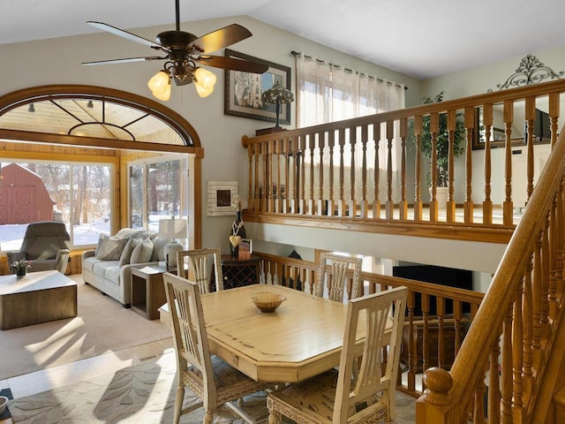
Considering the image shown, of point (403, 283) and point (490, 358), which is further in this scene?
point (403, 283)

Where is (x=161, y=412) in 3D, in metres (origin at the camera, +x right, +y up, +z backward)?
(-0.88, -1.44, -2.83)

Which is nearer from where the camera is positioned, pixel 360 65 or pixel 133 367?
pixel 133 367

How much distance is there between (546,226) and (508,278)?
0.48 meters

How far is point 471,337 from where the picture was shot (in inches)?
45.6

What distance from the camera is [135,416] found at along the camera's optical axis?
109 inches

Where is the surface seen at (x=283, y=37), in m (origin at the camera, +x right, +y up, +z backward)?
(0.02, 2.40, -5.39)

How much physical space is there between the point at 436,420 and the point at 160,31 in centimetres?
441

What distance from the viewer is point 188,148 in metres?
4.46

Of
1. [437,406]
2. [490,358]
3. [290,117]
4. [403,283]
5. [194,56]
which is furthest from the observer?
[290,117]

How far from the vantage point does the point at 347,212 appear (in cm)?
394

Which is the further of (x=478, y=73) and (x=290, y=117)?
(x=478, y=73)

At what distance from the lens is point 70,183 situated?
809 cm

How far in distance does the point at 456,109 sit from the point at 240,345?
2.15 m

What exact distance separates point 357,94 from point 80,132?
4.11 metres

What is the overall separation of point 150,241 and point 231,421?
3.88 metres

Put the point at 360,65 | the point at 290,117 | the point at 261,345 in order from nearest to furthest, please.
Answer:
the point at 261,345
the point at 290,117
the point at 360,65

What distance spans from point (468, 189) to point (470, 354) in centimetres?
178

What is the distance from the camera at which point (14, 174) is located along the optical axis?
7.44 meters

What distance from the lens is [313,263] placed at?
3992mm

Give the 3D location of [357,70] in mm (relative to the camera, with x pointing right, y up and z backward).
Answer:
(1210, 2298, -6352)

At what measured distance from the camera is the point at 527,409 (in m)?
1.52

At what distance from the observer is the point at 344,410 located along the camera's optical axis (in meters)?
1.84
